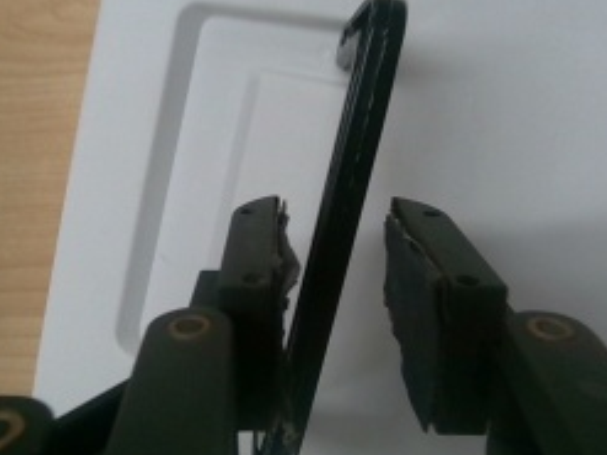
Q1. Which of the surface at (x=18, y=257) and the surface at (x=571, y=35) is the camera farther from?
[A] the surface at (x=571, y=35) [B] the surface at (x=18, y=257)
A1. [B] the surface at (x=18, y=257)

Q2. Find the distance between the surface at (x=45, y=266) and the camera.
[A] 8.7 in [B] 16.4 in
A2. [A] 8.7 in

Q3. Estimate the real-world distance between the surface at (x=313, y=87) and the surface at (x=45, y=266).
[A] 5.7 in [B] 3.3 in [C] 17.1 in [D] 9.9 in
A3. [A] 5.7 in

